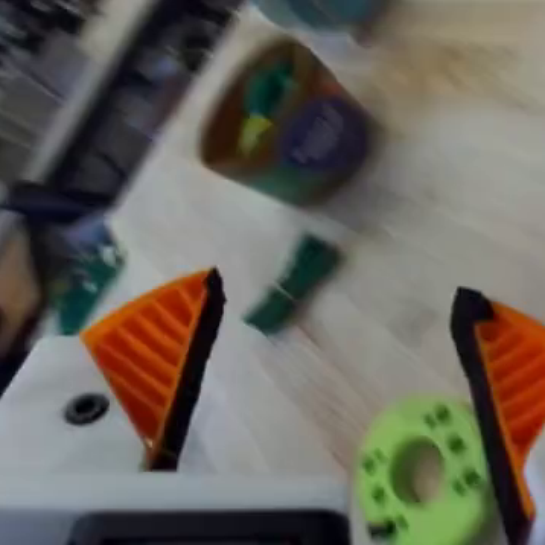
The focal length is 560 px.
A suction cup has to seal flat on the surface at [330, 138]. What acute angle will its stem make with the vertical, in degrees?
84

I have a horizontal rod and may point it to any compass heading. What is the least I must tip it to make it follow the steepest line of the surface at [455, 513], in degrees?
2

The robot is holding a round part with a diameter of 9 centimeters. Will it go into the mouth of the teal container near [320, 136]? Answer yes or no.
Yes.

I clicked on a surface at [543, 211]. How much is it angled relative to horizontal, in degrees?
0

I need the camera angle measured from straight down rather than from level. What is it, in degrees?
58

